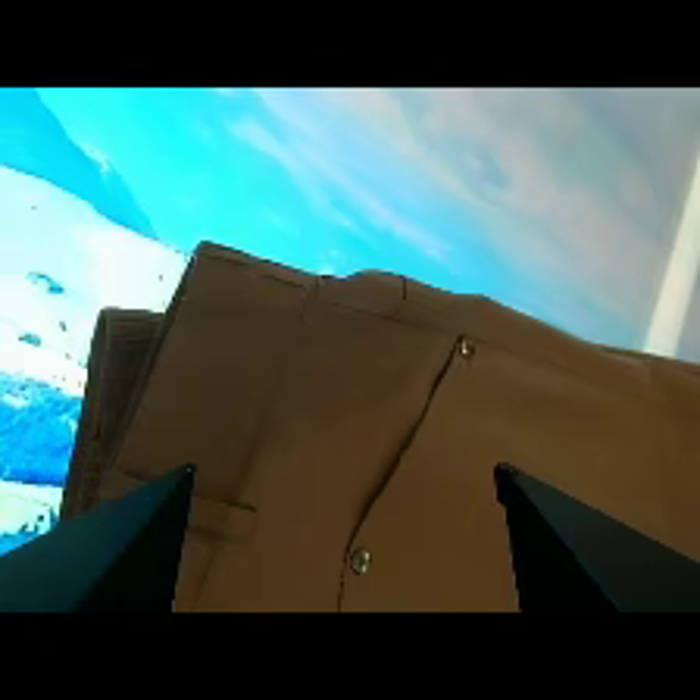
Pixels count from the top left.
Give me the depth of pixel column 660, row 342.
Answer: Roughly 15.8 inches
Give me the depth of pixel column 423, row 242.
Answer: Roughly 13.7 inches
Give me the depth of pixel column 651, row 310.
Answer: Roughly 15.8 inches
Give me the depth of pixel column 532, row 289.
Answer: Roughly 14.6 inches
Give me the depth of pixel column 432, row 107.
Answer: Roughly 14.1 inches
